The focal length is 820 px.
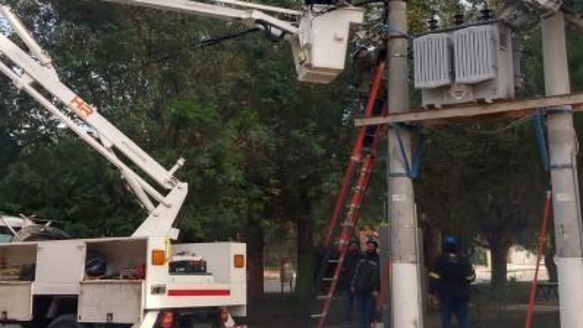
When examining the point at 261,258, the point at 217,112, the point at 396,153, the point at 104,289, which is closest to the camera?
the point at 104,289

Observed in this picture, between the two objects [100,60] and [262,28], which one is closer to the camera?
[262,28]

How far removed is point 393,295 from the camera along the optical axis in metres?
11.8

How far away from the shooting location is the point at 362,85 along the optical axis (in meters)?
13.7

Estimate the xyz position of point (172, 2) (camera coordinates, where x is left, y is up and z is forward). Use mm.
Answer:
(1702, 2308, 11567)

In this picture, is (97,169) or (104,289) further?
(97,169)

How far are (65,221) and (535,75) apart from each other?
8534 mm

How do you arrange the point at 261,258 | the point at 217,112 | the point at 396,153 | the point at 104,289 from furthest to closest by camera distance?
the point at 261,258 → the point at 217,112 → the point at 396,153 → the point at 104,289

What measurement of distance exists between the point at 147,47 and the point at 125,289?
7769 mm

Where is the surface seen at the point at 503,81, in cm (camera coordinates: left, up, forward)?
(-276, 108, 1087)

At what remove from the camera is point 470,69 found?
1094cm

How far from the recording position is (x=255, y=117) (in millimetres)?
15887

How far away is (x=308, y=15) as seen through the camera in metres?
11.0

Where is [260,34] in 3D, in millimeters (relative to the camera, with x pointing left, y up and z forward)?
(659, 2702, 17024)

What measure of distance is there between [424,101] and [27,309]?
20.1 feet

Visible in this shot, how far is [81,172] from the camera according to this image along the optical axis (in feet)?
47.0

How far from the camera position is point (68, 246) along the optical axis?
10.6m

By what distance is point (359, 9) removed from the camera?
11039mm

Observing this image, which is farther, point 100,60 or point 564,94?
point 100,60

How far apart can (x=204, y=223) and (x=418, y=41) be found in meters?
5.35

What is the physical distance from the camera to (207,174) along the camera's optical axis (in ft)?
46.8

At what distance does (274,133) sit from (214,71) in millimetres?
2051

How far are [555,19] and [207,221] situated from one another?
6905 mm
